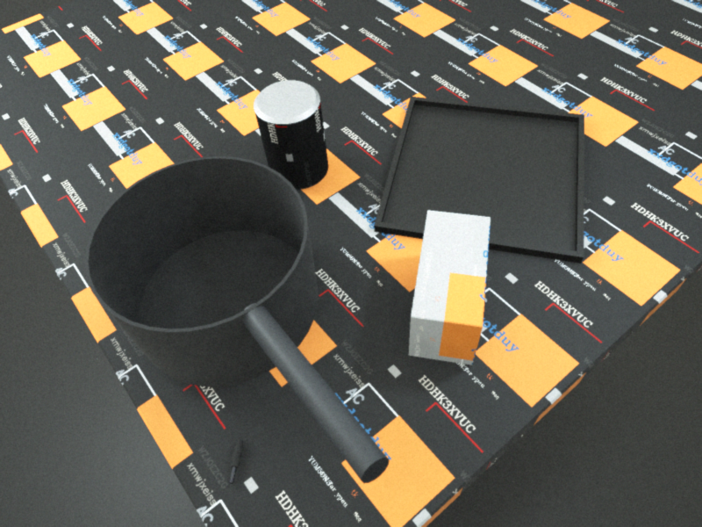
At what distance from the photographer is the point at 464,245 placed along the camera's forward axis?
0.524 metres

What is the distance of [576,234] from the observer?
61.1 centimetres

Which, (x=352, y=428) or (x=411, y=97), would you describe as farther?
(x=411, y=97)

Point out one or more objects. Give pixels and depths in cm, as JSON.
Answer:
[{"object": "can", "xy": [293, 132], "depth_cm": 60.5}, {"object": "tray", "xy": [490, 175], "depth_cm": 67.4}, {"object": "pot", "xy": [209, 272], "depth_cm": 61.2}, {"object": "box", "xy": [450, 287], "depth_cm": 49.8}]

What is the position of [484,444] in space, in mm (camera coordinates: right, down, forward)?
(118, 160, 489)

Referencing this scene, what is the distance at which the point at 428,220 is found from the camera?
1.787 ft

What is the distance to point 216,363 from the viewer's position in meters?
0.494

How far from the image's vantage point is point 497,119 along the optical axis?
0.732m

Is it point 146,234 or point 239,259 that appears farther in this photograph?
point 239,259

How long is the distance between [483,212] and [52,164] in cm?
56.2

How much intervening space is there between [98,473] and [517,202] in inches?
49.31

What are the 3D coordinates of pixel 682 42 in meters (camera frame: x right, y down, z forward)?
(0.483, -0.322, 0.809)

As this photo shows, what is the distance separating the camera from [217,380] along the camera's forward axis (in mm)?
525

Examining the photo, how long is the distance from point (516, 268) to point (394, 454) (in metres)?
0.240

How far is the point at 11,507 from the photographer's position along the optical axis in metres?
1.347

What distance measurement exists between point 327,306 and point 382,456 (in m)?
0.250

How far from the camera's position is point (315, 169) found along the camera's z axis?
2.173 ft

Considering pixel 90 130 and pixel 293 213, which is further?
pixel 90 130
